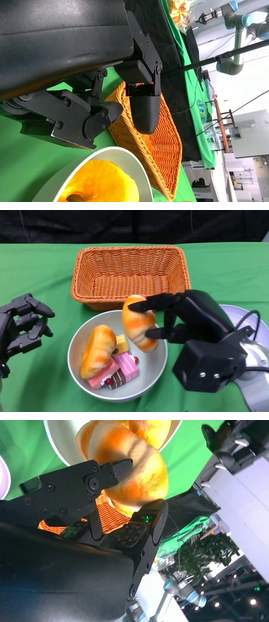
For this image, determine the depth of the spot at <81, 159>.
=> approx. 19.9cm
For this image, determine the depth of the roll at <100, 185>.
=> approx. 20.9cm
For this image, determine the depth of the basket at <155, 147>.
=> approx. 50.4cm
